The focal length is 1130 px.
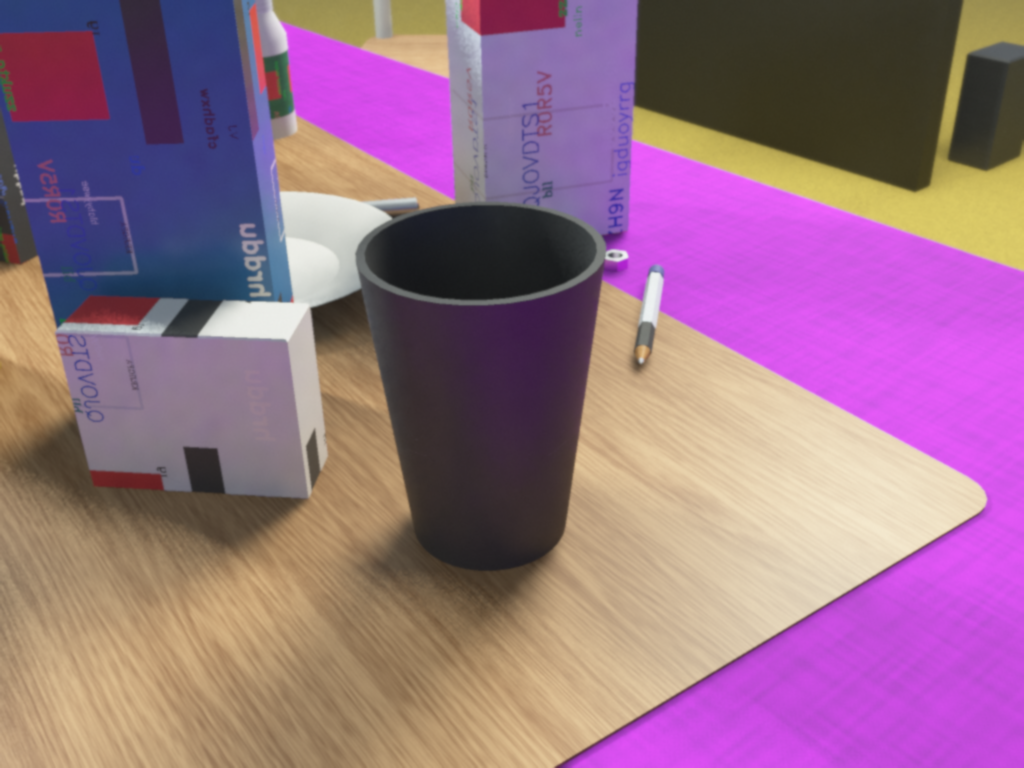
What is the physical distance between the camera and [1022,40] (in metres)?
3.600

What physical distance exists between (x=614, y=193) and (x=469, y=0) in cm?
13.4

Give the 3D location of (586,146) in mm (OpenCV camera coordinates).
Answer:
(41, -130, 622)

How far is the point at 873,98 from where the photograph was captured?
8.208 ft

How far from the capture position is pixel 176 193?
1.392 ft

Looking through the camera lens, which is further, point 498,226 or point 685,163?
point 685,163

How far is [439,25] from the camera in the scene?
3903 mm

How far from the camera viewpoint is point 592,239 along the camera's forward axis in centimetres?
37.5

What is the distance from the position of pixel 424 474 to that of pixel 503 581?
0.048m

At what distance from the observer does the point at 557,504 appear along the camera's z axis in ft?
1.308

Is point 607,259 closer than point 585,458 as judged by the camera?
No

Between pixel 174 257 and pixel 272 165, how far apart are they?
0.053m

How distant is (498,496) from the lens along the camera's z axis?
380mm

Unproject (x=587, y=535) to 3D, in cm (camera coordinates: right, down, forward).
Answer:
(2.8, 5.6, 41.8)

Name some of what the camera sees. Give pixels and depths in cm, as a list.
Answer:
- cup [484,369]: 34.8 cm
- nut [616,261]: 61.1 cm

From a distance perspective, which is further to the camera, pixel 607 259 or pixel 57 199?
pixel 607 259

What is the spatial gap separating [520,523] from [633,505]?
61 millimetres

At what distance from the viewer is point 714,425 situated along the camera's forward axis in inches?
18.89
